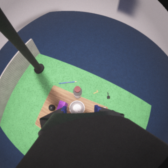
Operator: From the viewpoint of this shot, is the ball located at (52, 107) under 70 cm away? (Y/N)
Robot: Y.
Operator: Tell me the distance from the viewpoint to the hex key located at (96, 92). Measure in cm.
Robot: 46.8 cm.
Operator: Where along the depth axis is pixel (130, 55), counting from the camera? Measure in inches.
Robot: 59.3 in.
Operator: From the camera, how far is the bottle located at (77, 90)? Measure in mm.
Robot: 340 mm.
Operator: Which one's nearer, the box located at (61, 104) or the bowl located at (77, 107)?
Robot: The box.
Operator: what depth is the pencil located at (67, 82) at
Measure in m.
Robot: 0.478 m.
